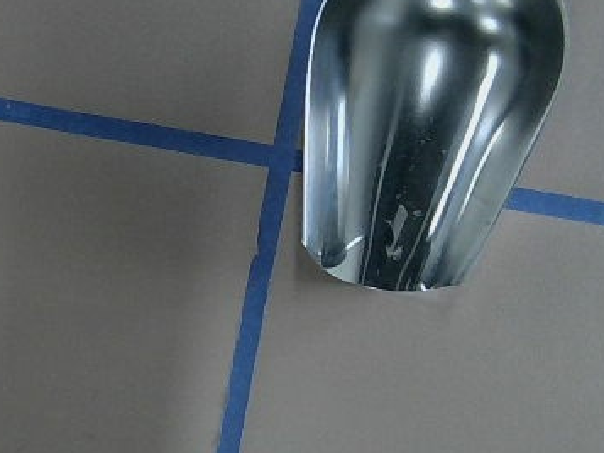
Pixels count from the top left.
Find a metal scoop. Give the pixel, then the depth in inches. (433, 102), 12.5 inches
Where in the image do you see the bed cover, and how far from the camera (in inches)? No bed cover visible.
